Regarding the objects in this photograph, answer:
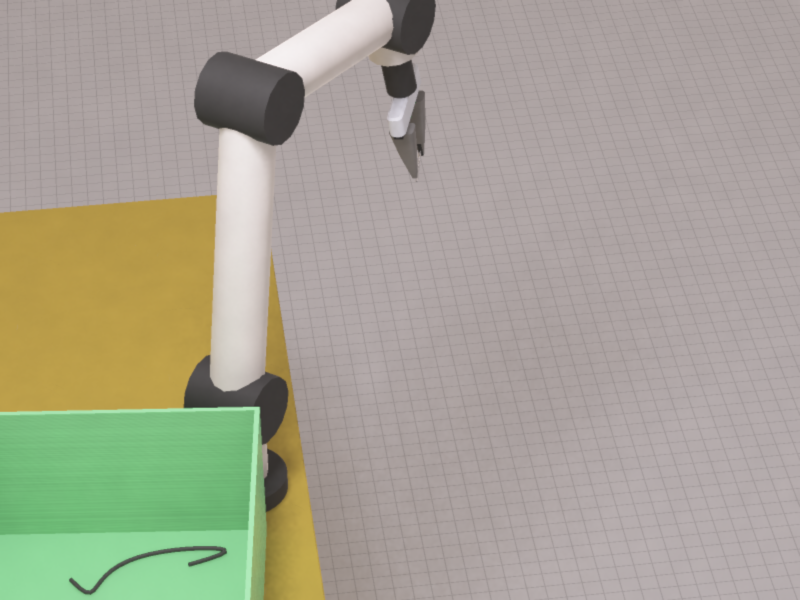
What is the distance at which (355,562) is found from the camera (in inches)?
193.61

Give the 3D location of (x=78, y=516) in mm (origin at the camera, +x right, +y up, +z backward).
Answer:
(-458, -308, -3807)

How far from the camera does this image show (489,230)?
5.79 m

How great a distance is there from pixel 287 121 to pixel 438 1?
3080mm

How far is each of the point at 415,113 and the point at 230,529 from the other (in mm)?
711

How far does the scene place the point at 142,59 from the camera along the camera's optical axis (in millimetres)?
6407

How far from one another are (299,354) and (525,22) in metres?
1.43

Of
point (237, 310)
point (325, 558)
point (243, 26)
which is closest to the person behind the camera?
point (237, 310)

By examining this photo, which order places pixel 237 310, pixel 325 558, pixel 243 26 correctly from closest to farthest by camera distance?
pixel 237 310, pixel 325 558, pixel 243 26

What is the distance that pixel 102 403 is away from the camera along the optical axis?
407.6cm

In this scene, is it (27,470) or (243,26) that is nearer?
(27,470)

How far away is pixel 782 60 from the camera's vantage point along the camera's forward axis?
6357 mm

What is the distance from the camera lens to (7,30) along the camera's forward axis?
257.08 inches

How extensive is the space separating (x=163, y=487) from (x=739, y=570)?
4.850 feet

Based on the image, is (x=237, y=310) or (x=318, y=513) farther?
(x=318, y=513)

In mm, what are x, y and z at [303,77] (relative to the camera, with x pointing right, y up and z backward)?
(-131, 303, -3638)

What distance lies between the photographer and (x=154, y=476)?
376.6 cm

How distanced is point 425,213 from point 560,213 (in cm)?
29.5

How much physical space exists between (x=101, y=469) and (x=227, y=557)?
217 mm

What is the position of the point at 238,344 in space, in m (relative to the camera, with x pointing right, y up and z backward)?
(-0.225, -0.062, -3.720)

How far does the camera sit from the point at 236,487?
377.9 centimetres

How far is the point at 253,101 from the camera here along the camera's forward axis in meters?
3.53

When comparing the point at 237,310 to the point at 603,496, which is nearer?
the point at 237,310
